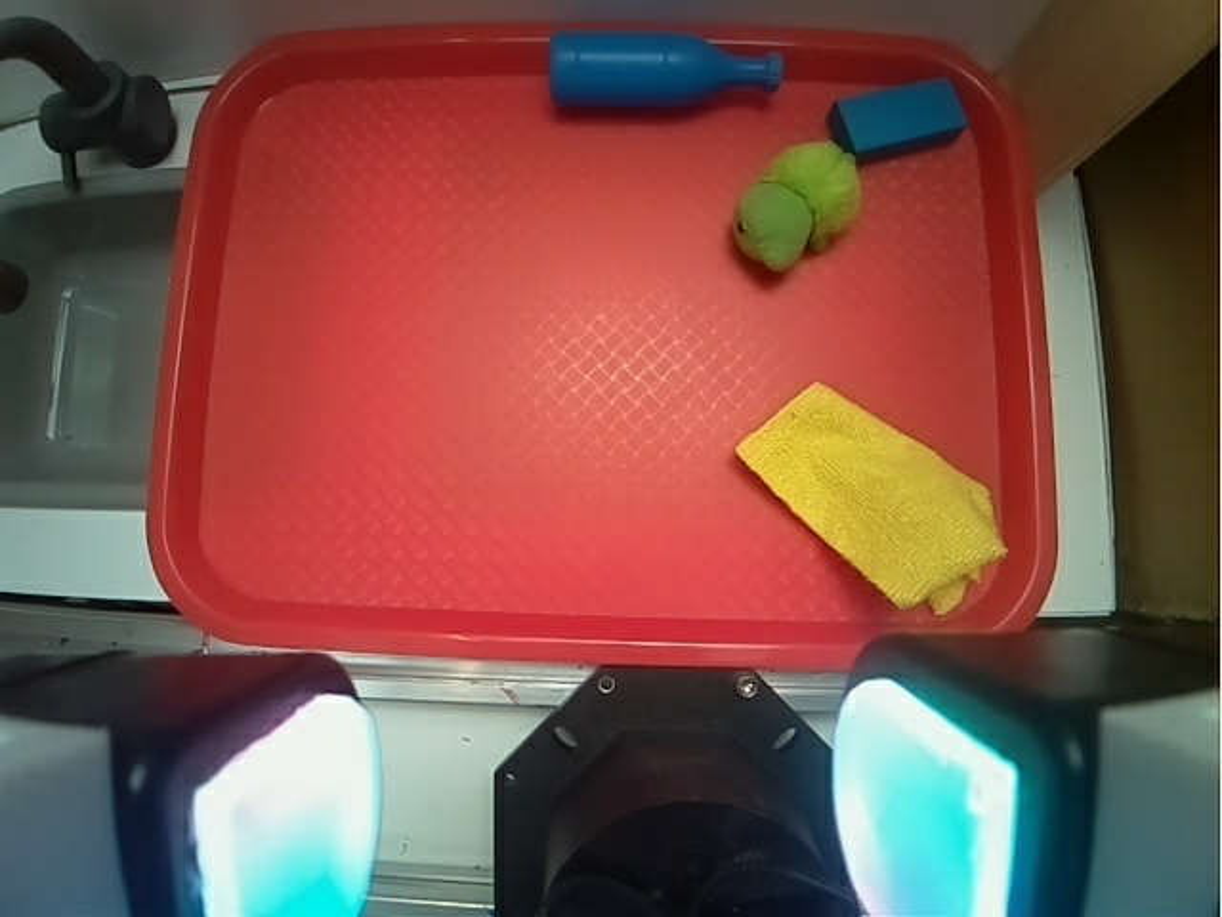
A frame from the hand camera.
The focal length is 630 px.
Point to a blue block, then give the depth in cm. If it isn't there, say N/A. Answer: (x=898, y=119), 29.4 cm
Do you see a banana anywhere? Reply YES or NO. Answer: NO
